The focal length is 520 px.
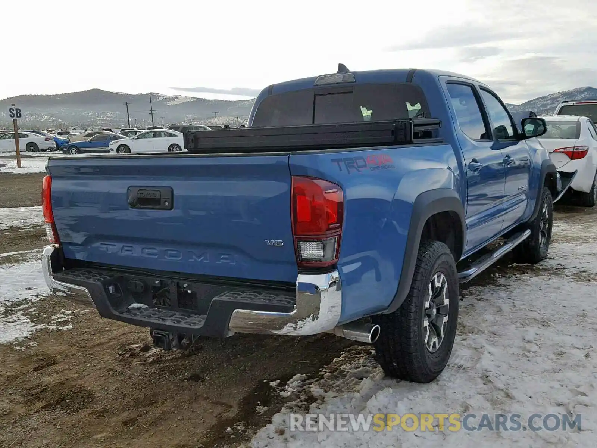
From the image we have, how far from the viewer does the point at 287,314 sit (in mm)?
2531

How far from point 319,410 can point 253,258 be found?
3.47 feet

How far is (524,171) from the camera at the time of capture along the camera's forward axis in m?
5.20

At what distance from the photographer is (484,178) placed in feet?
13.8

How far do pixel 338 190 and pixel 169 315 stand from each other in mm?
1209

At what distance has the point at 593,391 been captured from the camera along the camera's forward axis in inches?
125

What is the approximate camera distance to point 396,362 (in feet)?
10.4

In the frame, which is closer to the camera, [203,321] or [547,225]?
[203,321]

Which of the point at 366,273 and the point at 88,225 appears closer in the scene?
the point at 366,273

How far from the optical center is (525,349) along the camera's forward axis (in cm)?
378

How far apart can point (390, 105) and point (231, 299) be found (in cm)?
218

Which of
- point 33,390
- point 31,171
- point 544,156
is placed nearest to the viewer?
point 33,390

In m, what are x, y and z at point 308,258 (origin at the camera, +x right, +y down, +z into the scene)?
(0.05, 0.17, 2.51)

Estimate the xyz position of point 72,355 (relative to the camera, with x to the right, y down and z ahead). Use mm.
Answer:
(-1723, 999, 3994)

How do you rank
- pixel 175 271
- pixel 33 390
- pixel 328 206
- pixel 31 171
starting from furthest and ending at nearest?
pixel 31 171 > pixel 33 390 > pixel 175 271 > pixel 328 206

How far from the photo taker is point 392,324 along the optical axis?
10.1 ft

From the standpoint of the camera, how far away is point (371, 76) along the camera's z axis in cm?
416

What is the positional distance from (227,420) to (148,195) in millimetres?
1361

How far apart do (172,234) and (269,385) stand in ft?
4.07

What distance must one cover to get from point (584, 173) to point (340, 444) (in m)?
8.66

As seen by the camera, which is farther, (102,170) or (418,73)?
(418,73)

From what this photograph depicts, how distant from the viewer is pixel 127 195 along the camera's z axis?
2.99 metres

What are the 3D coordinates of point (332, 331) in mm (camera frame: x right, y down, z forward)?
(186, 584, 2857)
